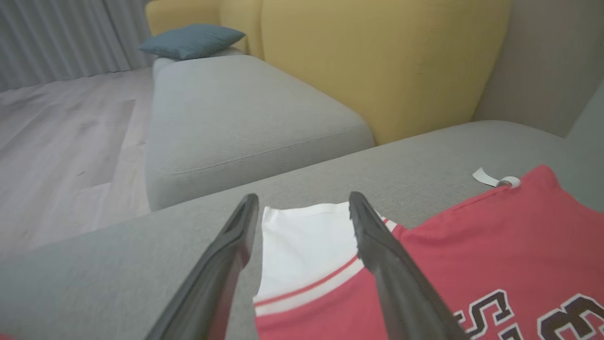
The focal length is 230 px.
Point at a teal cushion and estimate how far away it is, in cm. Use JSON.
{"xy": [191, 39], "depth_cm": 127.7}
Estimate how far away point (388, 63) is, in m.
0.556
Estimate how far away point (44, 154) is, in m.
1.168
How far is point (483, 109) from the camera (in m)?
0.670
